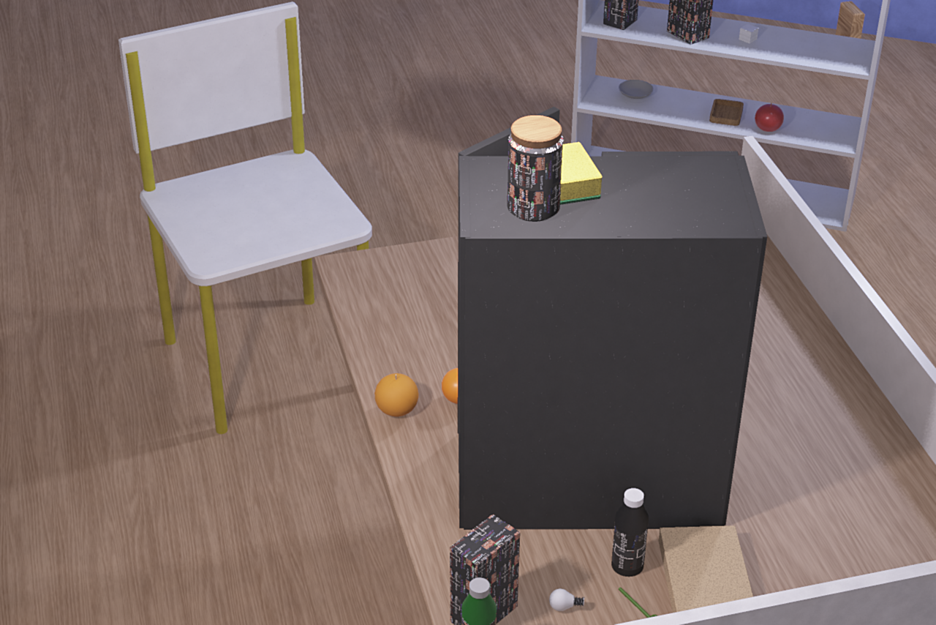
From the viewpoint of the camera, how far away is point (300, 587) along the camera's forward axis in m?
3.375

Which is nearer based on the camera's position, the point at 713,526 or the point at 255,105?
the point at 713,526

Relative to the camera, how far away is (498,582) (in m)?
2.445

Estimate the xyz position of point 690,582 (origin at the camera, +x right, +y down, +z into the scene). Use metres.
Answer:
(0.354, 0.428, 2.531)

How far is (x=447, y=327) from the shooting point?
3108 mm

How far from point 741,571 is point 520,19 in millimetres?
3275

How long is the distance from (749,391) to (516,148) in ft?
2.955

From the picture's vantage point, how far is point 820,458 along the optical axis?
2.812m

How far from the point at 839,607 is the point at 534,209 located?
70.9cm

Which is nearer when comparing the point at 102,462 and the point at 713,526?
the point at 713,526

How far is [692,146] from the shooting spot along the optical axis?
4819 millimetres

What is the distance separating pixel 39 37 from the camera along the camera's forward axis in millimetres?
5357

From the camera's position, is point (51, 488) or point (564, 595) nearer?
point (564, 595)

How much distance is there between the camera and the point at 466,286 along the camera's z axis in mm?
2362

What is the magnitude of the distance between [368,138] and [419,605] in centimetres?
190.4

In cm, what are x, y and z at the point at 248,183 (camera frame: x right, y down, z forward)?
(-52.3, -30.7, 378.7)

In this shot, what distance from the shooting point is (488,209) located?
237.1cm
